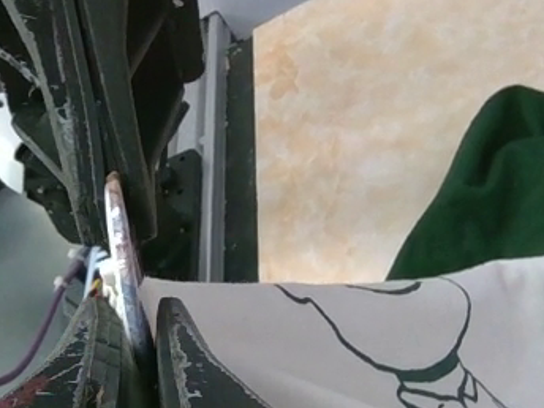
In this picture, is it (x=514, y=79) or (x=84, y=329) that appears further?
(x=514, y=79)

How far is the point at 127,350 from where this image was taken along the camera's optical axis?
0.361 ft

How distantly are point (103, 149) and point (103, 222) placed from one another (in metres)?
0.016

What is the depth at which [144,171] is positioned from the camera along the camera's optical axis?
0.477 feet

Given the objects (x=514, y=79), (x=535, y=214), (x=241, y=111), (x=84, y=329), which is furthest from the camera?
(x=241, y=111)

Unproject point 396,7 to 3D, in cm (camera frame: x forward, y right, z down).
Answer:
(59.8, 10.0, -16.4)

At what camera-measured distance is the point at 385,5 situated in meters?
0.609

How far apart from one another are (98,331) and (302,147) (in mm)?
447

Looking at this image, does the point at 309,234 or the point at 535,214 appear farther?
the point at 309,234

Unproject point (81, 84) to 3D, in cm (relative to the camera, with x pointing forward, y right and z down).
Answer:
(14.1, -4.0, -2.5)

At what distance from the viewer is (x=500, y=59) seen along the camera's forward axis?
0.506 m

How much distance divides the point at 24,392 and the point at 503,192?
1.177 ft

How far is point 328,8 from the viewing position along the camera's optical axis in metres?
0.649

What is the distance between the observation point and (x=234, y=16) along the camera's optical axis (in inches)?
29.77

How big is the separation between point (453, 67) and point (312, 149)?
0.116 meters

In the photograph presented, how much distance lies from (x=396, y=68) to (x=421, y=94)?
0.041 m

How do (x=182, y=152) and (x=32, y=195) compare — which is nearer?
(x=32, y=195)

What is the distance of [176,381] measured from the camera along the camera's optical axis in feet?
0.306

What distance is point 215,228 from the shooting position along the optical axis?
0.544 meters

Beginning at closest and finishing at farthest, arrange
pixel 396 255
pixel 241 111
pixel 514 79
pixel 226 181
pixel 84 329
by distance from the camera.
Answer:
pixel 84 329, pixel 396 255, pixel 514 79, pixel 226 181, pixel 241 111

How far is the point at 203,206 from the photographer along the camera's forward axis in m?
0.561

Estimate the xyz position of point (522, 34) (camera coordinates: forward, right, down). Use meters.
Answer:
(0.509, 0.170, -0.117)

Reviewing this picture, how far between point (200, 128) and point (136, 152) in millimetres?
493
